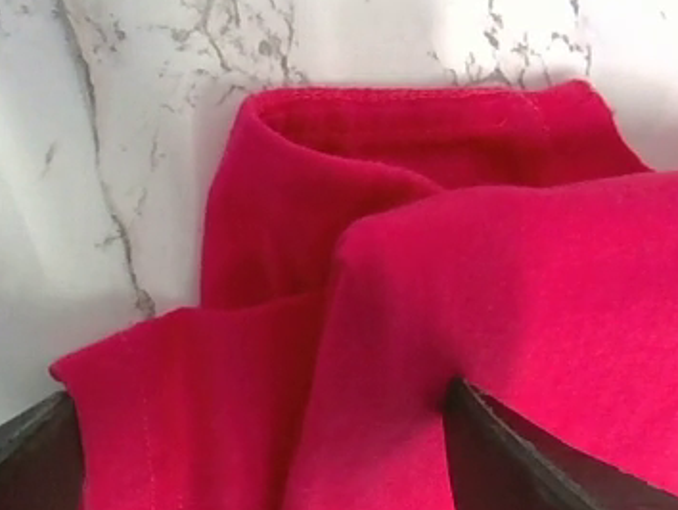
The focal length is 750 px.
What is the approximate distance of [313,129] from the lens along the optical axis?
6.06 inches

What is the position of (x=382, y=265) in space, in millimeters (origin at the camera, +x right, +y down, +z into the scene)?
(8, 2, 140)

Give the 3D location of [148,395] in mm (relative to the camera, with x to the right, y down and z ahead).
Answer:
(-38, 28, 146)

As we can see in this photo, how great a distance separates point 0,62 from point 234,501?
3.83 inches

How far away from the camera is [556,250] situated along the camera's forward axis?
0.511ft

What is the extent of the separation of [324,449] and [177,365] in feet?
0.11

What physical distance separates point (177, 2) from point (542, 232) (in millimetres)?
83

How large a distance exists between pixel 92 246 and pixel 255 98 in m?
0.04

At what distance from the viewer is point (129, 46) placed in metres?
0.14

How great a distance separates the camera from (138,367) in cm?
14.5

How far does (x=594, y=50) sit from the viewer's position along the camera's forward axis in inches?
7.53

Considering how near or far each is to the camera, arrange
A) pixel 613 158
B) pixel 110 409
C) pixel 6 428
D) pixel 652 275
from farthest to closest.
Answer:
pixel 613 158 > pixel 652 275 > pixel 110 409 > pixel 6 428

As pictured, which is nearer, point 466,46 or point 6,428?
point 6,428

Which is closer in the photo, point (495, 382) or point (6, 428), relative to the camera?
point (6, 428)

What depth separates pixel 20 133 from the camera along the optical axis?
0.424ft

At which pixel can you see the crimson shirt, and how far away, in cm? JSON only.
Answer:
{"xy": [508, 307], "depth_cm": 15.1}

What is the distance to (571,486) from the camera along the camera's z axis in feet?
0.30

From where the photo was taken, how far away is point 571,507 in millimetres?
87
